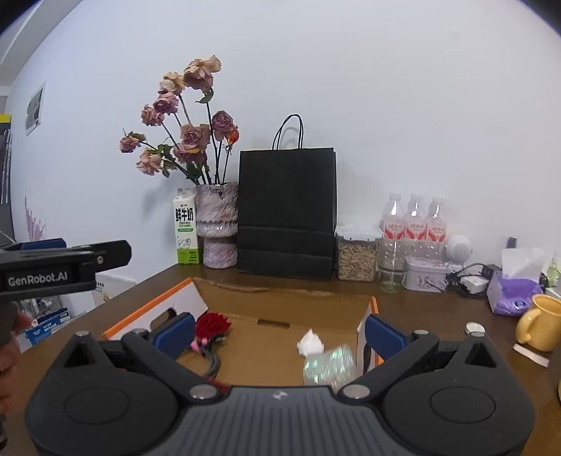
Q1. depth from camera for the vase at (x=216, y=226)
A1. approximately 697 millimetres

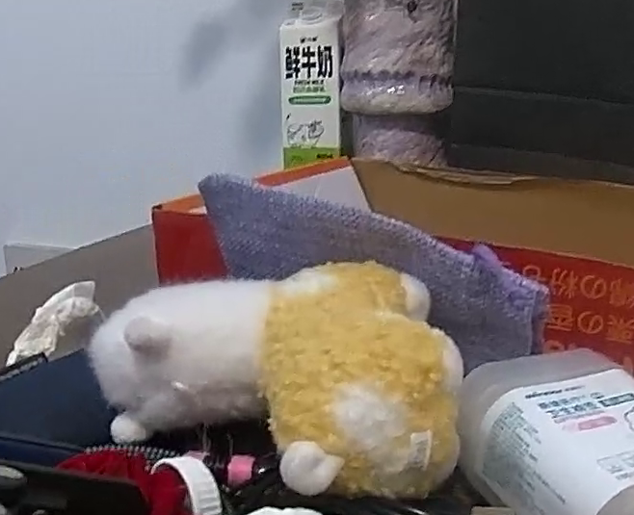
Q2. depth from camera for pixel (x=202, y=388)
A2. approximately 235 millimetres

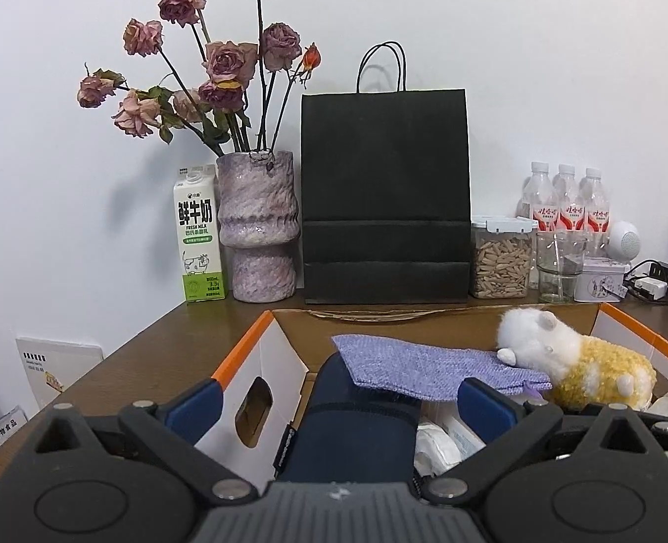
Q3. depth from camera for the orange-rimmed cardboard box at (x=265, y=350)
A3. approximately 283 millimetres

